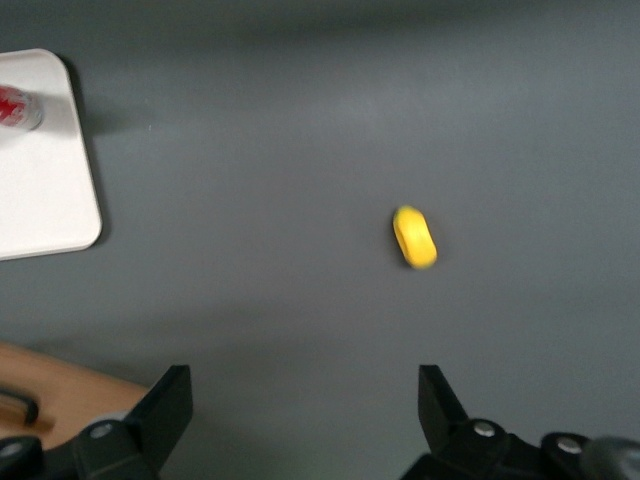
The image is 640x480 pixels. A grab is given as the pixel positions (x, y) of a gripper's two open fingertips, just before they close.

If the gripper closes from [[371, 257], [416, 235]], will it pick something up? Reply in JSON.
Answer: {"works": false, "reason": "finger_hits_object"}

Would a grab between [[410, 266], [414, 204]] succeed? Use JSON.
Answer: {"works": true}

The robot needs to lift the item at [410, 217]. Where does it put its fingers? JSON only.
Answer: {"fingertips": [[391, 244], [432, 228]]}

